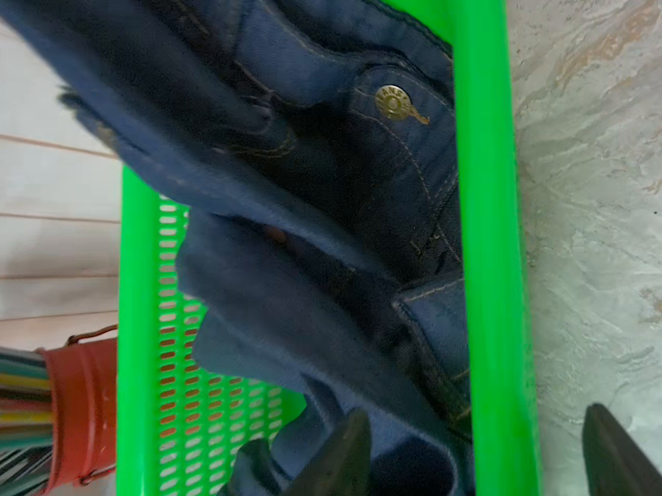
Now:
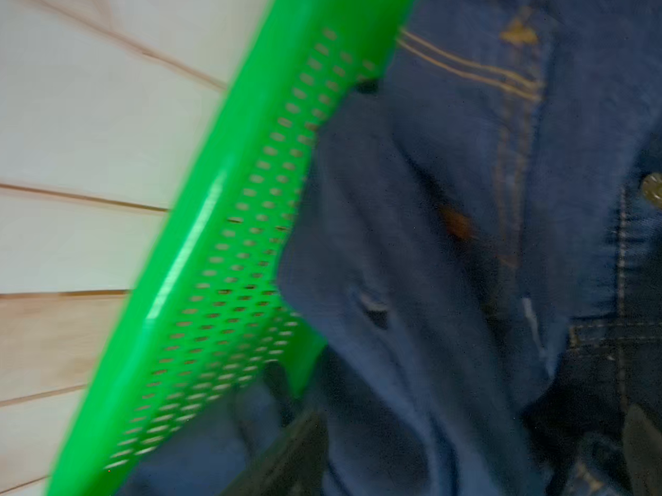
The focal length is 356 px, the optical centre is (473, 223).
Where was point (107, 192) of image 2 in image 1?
out of view
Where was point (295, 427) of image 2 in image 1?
on the gripper
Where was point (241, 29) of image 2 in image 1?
out of view
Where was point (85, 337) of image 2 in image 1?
out of view
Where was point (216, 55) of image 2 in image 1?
out of view
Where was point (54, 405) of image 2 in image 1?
out of view
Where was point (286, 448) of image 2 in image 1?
on the gripper
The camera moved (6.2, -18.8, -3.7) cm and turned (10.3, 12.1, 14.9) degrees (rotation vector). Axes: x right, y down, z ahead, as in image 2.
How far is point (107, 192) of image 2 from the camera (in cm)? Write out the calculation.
In image 1: out of view, so can't triangulate
Estimated depth ≈ 16.0 cm
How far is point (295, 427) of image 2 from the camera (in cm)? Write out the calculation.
In image 1: it moves with the camera, so can't triangulate
Estimated depth ≈ 8.3 cm
